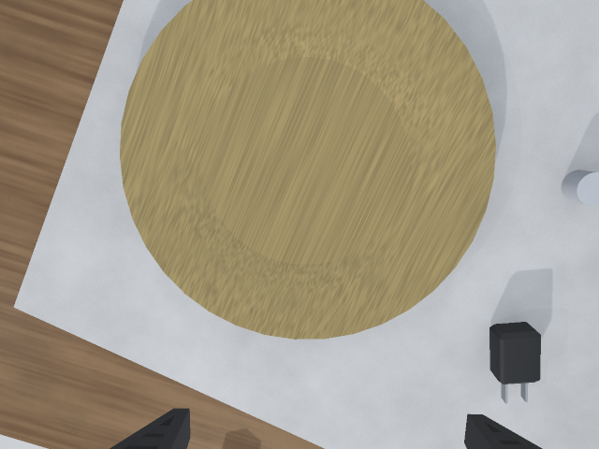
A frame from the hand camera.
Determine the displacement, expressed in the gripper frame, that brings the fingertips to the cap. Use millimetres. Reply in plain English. 152 millimeters right, 50 millimeters up and 135 millimeters forward, gripper frame.
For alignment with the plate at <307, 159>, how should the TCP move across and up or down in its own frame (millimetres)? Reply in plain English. 3 millimeters left and 65 millimeters up, roughly.
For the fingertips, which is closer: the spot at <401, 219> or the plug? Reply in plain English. The nearer one: the spot at <401, 219>.
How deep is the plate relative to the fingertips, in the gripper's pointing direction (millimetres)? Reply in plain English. About 154 millimeters.
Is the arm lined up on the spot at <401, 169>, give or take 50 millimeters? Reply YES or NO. NO
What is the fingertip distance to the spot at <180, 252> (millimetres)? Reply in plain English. Approximately 170 millimeters.
